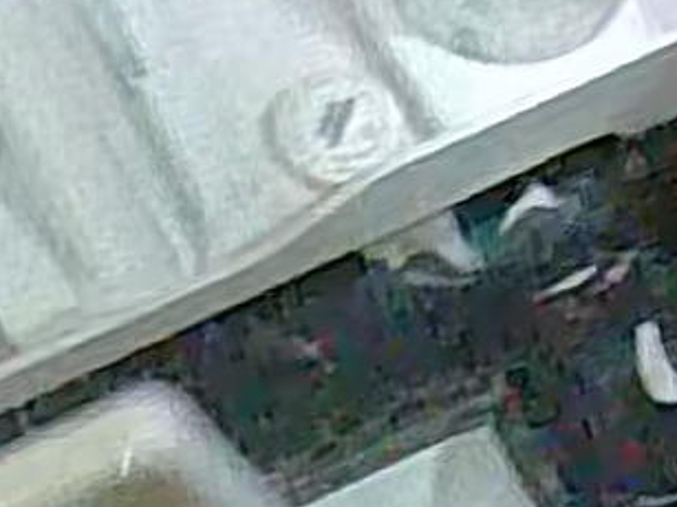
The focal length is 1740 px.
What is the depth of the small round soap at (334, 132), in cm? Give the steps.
Opposite edges: (263, 127), (405, 127)
Actual span ~ 4.3 cm
Apparent span = 405 - 263 = 142 px
Depth = focal length * actual span / apparent span = 1740 * 4.3 / 142 = 52.7 cm
